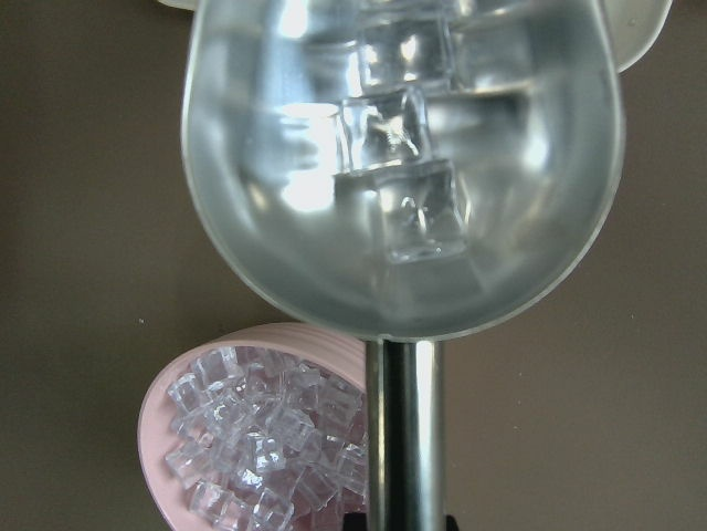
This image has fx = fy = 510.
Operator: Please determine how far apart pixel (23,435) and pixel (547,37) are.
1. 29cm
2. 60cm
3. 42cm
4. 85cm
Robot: 2
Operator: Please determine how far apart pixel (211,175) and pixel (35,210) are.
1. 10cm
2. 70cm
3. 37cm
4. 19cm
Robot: 3
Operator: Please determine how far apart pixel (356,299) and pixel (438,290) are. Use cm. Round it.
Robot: 2cm
